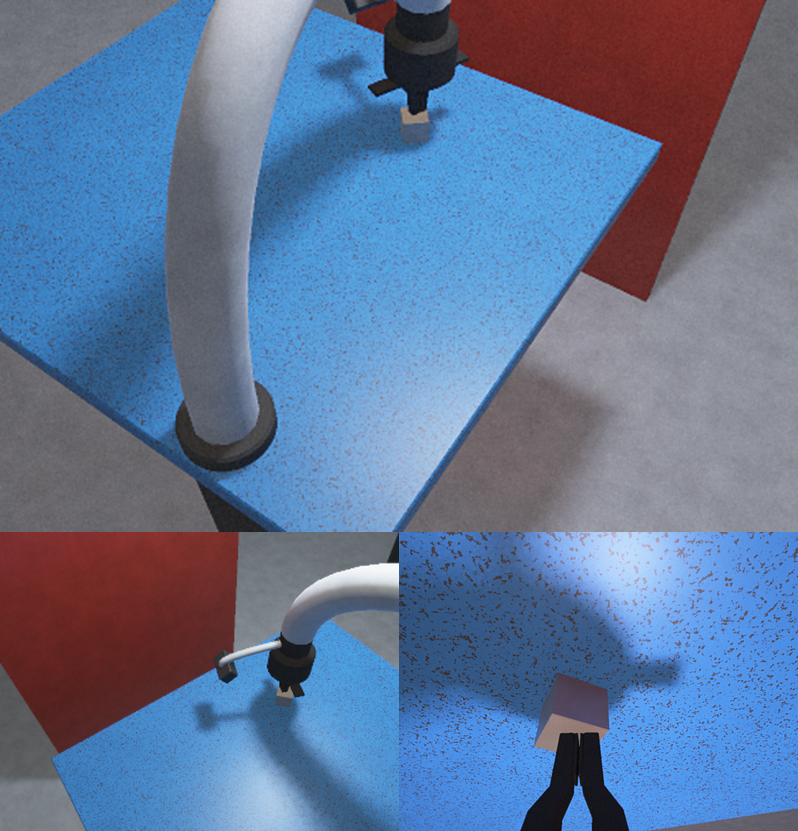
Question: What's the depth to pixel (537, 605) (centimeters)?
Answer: 11.9 cm

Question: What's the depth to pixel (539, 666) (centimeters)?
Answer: 14.4 cm

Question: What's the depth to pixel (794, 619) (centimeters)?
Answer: 12.5 cm

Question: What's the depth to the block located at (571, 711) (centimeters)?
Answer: 13.0 cm

